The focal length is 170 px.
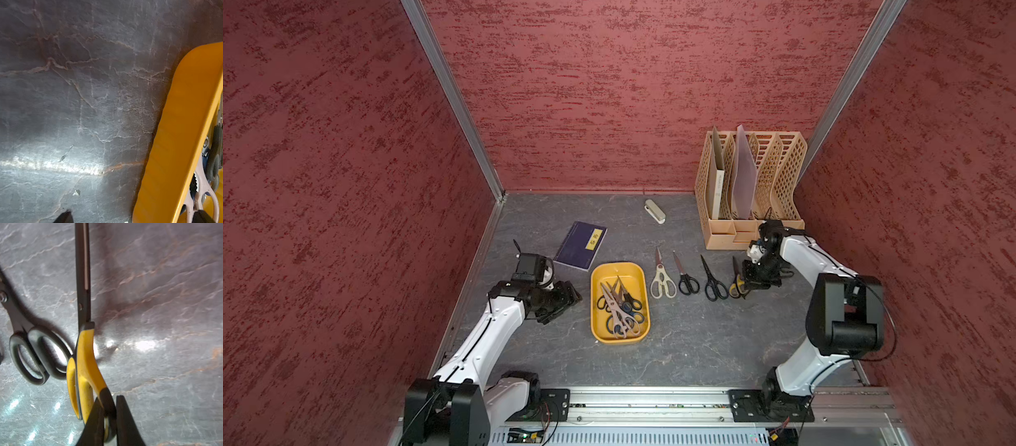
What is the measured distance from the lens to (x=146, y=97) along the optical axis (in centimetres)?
17.1

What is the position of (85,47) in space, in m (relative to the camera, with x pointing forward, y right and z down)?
(0.139, -0.019, -0.045)

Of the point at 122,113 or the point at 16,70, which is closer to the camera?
the point at 16,70

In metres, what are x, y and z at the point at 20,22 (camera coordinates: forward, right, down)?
(0.121, -0.056, -0.052)

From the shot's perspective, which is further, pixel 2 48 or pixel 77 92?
pixel 77 92

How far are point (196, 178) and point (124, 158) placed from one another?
98 millimetres

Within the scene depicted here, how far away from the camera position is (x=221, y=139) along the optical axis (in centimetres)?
21.2

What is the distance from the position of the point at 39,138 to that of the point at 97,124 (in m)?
0.05

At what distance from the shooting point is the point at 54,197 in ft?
0.51

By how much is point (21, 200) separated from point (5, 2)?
5.19 inches

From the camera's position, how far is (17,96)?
0.13 m

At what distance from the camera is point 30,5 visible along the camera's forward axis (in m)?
0.12

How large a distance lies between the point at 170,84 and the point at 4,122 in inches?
5.84

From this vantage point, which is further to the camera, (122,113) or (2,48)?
(122,113)

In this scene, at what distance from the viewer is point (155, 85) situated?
17.2cm

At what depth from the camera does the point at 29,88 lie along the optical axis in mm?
131

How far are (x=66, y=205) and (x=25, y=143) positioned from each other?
2.69 inches

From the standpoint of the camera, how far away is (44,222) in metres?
0.16

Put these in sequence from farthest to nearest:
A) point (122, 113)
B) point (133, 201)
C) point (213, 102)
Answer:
point (133, 201), point (122, 113), point (213, 102)

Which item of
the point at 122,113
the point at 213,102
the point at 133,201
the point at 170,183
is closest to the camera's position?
the point at 213,102

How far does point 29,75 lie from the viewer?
0.13 metres

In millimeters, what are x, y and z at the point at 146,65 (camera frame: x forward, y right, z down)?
(163, 34, -41)

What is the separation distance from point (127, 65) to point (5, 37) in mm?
88
